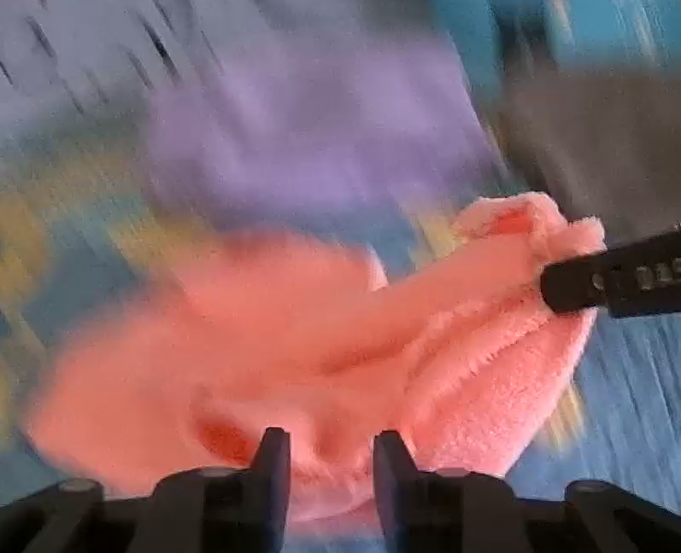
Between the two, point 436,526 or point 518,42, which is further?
point 518,42

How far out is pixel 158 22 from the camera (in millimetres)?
647

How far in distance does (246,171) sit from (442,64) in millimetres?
219

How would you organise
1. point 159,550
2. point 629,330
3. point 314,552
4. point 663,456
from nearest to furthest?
point 159,550, point 314,552, point 663,456, point 629,330

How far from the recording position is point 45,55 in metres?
0.64

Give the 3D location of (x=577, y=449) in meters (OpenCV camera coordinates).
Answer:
(0.131, 0.095, 0.327)

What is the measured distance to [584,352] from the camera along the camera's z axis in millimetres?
380

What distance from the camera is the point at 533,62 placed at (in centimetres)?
58.1

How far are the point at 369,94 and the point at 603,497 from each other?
0.46m

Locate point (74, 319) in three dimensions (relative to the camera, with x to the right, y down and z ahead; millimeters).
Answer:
(-185, 30, 420)

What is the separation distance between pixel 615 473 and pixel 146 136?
500 millimetres

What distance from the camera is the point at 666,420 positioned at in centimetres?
33.9

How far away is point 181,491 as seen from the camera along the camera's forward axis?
0.09 m

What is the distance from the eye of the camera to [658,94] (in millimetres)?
550

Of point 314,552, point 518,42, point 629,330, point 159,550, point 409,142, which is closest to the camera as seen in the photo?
point 159,550

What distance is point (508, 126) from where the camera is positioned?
51.0cm

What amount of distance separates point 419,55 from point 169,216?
26.6cm

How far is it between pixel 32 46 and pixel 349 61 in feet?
1.21

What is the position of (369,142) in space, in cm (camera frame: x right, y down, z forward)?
(2.1, -9.9, 46.5)

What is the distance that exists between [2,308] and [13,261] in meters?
0.06

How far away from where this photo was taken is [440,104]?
1.652 ft

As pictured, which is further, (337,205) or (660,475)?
(337,205)

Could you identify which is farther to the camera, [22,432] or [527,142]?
[527,142]
